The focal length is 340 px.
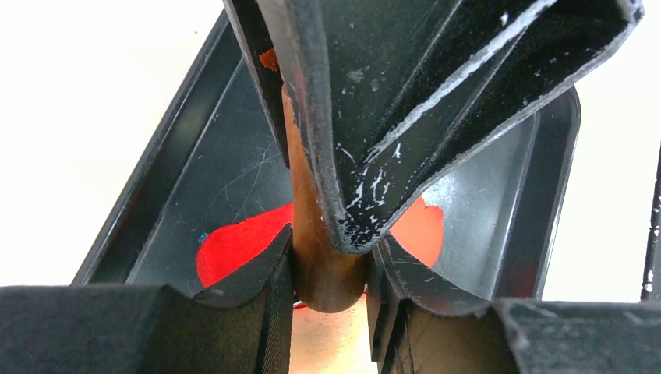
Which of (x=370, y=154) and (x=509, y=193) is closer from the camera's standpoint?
(x=370, y=154)

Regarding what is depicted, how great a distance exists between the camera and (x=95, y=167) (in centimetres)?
17.6

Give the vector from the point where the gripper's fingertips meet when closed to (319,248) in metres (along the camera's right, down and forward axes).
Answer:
(-0.005, 0.000, -0.040)

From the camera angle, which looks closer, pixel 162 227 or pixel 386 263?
pixel 386 263

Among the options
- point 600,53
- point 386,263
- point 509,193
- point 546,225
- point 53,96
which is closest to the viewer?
point 600,53

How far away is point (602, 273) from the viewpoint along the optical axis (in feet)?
0.84

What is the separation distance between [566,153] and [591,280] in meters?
0.10

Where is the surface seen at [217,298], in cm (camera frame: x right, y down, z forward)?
(-2.4, 2.3, 6.9)

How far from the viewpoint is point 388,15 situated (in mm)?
56

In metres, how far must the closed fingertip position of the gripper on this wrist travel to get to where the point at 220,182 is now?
0.08

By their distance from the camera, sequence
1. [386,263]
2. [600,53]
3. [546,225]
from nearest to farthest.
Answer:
[600,53], [386,263], [546,225]

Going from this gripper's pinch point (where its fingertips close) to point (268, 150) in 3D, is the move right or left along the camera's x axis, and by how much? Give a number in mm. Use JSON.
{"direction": "left", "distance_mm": 40}

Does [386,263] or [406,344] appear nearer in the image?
[406,344]

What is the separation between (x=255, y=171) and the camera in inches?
7.76

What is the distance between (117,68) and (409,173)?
0.605 ft

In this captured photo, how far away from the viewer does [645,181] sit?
11.08 inches

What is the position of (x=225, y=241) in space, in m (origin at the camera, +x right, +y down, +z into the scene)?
(-0.061, 0.030, 0.186)

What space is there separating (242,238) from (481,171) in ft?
0.55

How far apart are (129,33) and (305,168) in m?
0.17

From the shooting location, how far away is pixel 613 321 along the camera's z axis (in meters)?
0.03

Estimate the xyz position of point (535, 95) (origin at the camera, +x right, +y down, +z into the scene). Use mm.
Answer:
(41, -19, 69)

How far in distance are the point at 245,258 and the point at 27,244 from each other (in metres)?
0.10

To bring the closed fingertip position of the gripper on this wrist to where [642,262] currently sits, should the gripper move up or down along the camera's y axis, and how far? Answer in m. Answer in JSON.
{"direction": "down", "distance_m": 0.041}

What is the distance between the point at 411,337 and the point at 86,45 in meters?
0.22

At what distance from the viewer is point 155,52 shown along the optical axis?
192 millimetres

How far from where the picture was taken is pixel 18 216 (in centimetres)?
16.4

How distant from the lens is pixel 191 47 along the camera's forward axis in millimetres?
198
